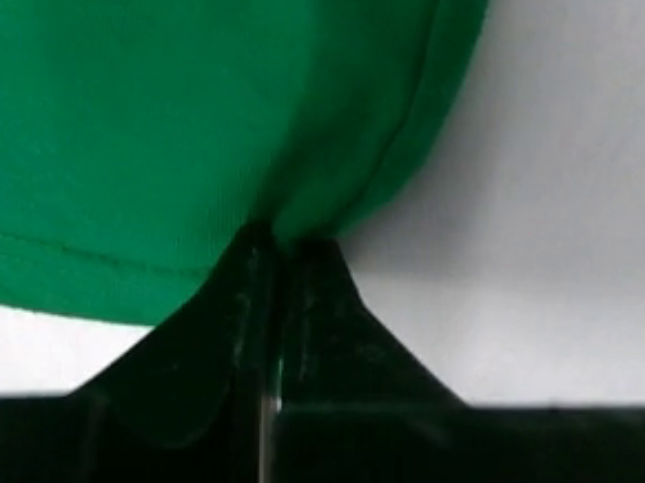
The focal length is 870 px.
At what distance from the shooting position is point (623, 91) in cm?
11.0

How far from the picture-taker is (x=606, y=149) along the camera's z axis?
4.65 inches

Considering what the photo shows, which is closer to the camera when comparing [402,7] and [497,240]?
[402,7]

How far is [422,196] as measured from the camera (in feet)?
0.44

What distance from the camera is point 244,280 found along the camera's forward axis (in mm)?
119

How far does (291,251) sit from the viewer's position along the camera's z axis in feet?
0.45

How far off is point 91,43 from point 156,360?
0.05m

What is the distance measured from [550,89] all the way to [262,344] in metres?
0.05

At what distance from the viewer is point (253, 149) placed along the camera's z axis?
0.425 ft

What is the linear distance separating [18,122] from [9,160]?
0.033ft

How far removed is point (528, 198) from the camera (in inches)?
5.05

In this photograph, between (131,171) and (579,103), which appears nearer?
(579,103)

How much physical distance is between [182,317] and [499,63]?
52 mm

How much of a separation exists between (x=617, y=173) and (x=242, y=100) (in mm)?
54

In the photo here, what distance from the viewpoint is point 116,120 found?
13.3 cm

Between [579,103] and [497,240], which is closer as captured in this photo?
[579,103]

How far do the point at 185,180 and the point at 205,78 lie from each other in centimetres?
2.2

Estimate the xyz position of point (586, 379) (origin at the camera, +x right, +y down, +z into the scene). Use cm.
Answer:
(4.7, 2.4, 15.6)

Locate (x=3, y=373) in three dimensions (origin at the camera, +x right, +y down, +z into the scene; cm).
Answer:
(-7.5, 3.1, 20.9)

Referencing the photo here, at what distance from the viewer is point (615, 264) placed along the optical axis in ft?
0.44

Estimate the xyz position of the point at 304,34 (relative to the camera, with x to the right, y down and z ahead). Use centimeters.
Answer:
(-0.2, -2.7, 11.2)
